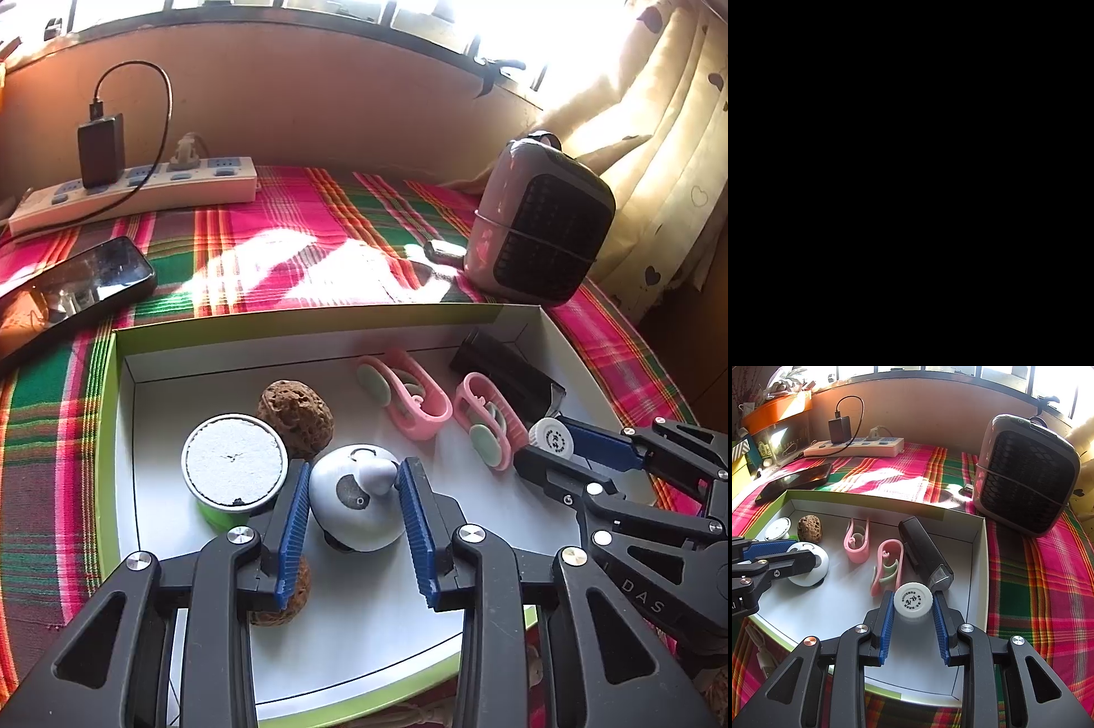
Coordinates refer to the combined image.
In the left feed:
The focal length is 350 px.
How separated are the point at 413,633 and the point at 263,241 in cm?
25.6

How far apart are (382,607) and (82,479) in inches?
5.20

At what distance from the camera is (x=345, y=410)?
0.158 metres

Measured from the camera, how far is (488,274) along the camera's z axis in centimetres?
24.8

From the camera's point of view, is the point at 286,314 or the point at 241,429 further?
the point at 286,314

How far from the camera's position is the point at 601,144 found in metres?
0.355

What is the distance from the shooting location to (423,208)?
0.369 meters

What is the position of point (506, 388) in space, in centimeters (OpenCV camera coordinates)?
(7.6, 1.3, 17.2)

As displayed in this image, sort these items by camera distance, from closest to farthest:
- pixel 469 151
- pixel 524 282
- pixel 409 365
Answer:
pixel 409 365
pixel 524 282
pixel 469 151

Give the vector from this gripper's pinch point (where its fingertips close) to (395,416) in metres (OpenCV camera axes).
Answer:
(0.019, -0.017, 0.028)

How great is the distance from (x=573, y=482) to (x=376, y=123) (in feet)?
1.534

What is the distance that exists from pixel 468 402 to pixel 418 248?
0.177 m

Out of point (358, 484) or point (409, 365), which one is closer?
point (358, 484)

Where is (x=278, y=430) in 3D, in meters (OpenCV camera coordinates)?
(-0.031, 0.024, 0.120)

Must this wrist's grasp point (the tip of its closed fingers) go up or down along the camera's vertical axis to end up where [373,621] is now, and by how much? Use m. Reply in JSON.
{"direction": "down", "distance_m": 0.052}

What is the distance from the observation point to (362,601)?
10.5 cm

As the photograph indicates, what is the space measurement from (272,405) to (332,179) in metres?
0.340

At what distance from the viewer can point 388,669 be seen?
0.086 meters

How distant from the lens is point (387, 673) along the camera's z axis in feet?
0.280

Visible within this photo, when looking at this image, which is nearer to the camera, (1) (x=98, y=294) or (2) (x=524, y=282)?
(1) (x=98, y=294)

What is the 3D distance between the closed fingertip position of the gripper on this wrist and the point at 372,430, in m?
0.030

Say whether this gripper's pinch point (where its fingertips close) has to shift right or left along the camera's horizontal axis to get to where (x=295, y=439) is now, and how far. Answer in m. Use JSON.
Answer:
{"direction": "left", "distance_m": 0.020}

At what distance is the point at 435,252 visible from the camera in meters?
0.285

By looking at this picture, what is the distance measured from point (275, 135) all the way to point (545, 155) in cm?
33.6

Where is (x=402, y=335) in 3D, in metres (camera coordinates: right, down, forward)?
(0.020, -0.015, 0.179)

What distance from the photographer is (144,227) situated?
0.226 m

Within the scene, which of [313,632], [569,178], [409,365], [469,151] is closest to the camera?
[313,632]
